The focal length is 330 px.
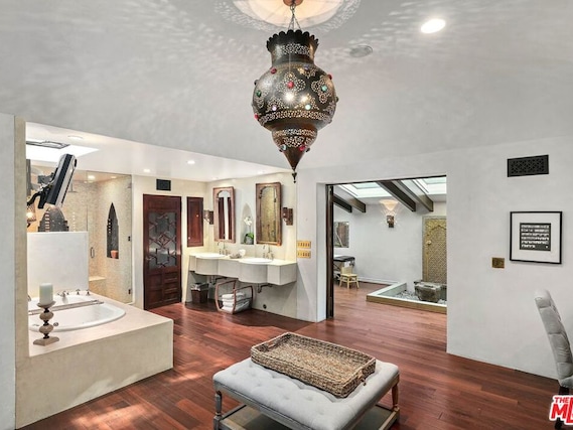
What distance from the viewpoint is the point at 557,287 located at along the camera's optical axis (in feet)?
10.8

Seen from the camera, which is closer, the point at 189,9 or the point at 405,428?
the point at 189,9

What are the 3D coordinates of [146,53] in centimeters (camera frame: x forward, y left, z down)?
(228, 98, -113)

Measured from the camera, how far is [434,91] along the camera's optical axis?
10.1 feet

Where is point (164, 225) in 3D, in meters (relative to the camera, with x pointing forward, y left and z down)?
(5.90, 2.21, 0.18)

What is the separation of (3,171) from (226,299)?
3821 mm

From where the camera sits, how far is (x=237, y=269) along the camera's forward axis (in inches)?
208

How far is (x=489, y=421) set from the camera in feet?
8.54

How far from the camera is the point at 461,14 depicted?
6.62 ft

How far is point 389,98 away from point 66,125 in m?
2.90

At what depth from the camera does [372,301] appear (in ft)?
21.0

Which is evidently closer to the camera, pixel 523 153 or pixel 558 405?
pixel 558 405

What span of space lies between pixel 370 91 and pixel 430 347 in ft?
10.2

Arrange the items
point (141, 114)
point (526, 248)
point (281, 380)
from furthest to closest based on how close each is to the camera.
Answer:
1. point (526, 248)
2. point (141, 114)
3. point (281, 380)

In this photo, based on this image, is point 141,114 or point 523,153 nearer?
point 141,114

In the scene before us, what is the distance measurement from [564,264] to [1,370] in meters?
4.87

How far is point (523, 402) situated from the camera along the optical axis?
9.45 ft

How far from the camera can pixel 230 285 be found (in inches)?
245

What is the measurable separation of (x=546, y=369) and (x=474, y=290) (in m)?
0.92

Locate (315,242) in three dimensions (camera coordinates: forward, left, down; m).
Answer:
(5.05, -0.44, 0.42)

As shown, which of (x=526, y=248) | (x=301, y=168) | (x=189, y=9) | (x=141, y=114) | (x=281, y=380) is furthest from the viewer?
(x=301, y=168)

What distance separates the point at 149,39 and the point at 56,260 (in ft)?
10.4

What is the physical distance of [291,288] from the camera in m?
5.29
